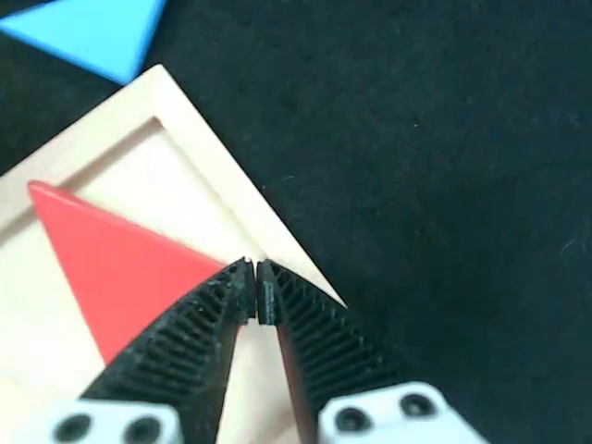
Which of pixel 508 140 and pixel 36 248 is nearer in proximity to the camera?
pixel 36 248

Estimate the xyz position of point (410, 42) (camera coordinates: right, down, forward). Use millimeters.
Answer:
(40, -58, 141)

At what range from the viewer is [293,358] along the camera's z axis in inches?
3.66

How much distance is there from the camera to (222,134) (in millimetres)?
131

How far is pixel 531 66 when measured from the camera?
149mm

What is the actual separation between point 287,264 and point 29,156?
0.081 m

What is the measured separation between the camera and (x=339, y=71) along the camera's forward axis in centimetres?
13.7

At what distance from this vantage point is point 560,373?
166 millimetres

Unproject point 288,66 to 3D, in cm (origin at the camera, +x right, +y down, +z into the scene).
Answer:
(-0.1, -4.8, 13.4)

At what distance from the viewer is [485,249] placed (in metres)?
0.153

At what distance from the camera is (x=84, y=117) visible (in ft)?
0.383

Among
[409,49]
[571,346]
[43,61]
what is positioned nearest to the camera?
[43,61]

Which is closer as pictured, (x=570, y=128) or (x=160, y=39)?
(x=160, y=39)

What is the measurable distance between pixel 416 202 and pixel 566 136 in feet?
0.208

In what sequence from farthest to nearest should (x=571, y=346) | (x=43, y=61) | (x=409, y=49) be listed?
(x=571, y=346) → (x=409, y=49) → (x=43, y=61)

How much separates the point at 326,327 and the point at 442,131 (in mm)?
85

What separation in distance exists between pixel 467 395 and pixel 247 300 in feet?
0.328

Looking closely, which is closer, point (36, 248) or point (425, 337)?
point (36, 248)

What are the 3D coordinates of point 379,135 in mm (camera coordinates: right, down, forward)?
(30, -27, 142)

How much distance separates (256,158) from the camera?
13.4cm

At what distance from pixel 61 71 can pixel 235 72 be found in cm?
4.9

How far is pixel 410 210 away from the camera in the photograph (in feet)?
0.480

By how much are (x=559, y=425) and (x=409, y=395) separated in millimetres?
135
